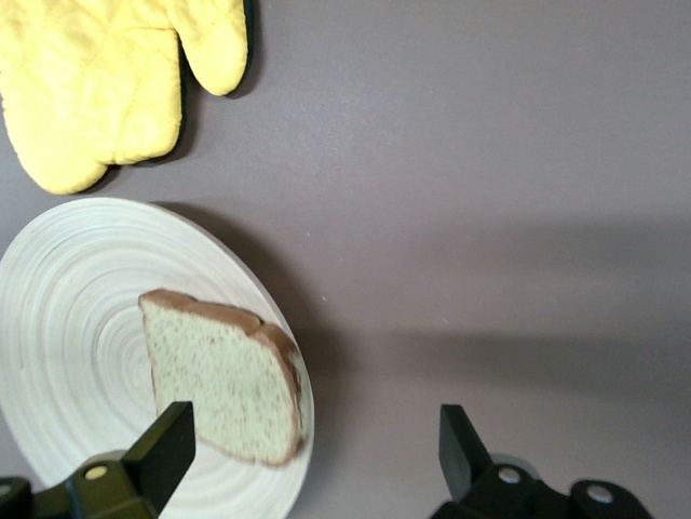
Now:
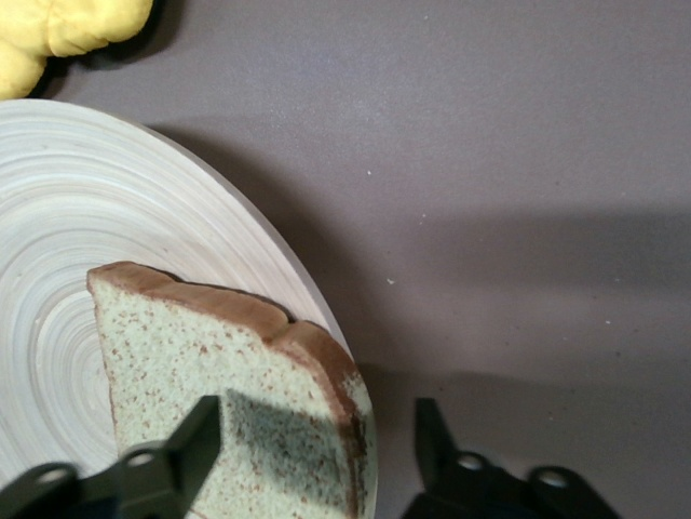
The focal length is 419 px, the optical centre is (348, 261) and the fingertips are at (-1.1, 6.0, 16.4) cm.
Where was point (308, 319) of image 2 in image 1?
[270, 322]
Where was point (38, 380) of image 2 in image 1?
[98, 366]
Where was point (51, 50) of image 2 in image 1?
[115, 162]
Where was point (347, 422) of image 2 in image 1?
[289, 375]
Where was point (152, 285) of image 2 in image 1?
[181, 304]
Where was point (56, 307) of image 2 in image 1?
[113, 317]
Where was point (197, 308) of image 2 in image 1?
[208, 317]
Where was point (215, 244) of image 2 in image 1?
[217, 279]
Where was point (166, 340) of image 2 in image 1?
[190, 336]
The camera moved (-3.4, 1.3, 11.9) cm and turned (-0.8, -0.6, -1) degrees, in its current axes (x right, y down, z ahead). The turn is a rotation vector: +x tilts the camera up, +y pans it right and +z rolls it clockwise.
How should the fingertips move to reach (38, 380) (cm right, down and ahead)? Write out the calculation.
In image 1: (98, 366)
Lens distortion: small
With the camera's turn undone = (98, 366) rotated by (0.8, 0.6, 1) degrees = (103, 355)
Disparity in x = 103 − 38 = 65 px
Pixels from centre = 103 − 348 = -245 px
Depth = (focal length × move right − pixels from centre × move ahead) / disparity = (419 × (-3.4) − (-245) × 11.9) / 65 = (-1424.6 − (-2915.5)) / 65 = 1490.9 / 65 = 22.9 cm
Right of the camera ≈ -17.2 cm
Down from the camera ≈ 6.5 cm
Offset = (right, down, depth) − fingertips = (-17.2, 6.5, 22.9) − (-1.1, 6.0, 16.4) = (-16.1, 0.5, 6.5) cm
Between the fingers? no
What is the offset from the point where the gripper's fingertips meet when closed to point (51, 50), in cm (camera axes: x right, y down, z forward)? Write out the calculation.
In image 1: (115, 162)
Lens distortion: small
With the camera's turn undone = (115, 162) rotated by (0.8, 0.6, 1) degrees = (122, 152)
Disparity in y = 152 − 50 = 102 px
Pixels from centre = 152 − 261 = -109 px
Depth = (focal length × move down − pixels from centre × move ahead) / disparity = (419 × 1.3 − (-109) × 11.9) / 102 = (544.7 − (-1297.1)) / 102 = 1841.8 / 102 = 18.1 cm
Right of the camera ≈ -13.0 cm
Down from the camera ≈ -9.3 cm
Offset = (right, down, depth) − fingertips = (-13.0, -9.3, 18.1) − (-1.1, 6.0, 16.4) = (-11.9, -15.3, 1.7) cm
Between the fingers? no
